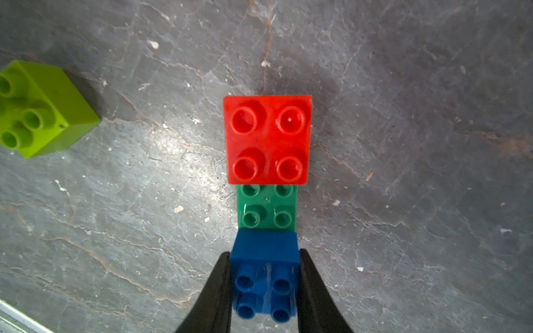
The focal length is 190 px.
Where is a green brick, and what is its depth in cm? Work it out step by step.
Location: (265, 202)
Edge pixels: (237, 205), (296, 208)
Size in the image = sqrt((296 - 237)**2 + (208 - 205)**2) = 59 px
True size ~ 3.0 cm
Depth = focal length * true size / size in the image = 190 * 3.0 / 59 = 9.7 cm
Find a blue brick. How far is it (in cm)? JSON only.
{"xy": [265, 255], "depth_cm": 8.6}
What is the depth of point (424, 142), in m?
0.108
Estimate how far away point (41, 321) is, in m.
0.149
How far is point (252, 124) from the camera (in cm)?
6.9
